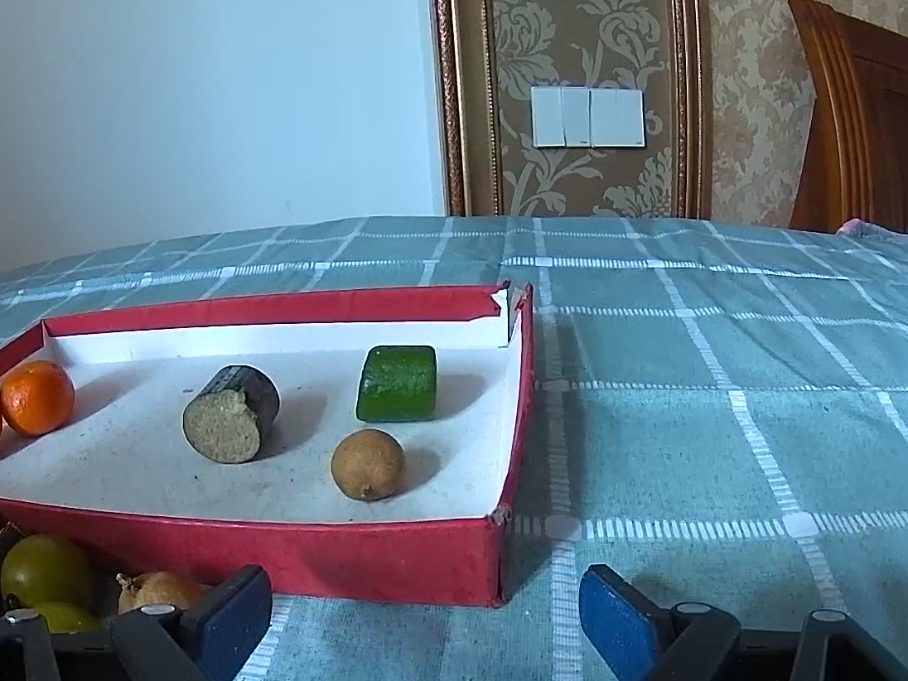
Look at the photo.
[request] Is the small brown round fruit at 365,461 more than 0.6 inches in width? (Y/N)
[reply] Y
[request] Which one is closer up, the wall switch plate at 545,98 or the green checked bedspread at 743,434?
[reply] green checked bedspread
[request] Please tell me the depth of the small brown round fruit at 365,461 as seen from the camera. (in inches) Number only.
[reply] 8.6
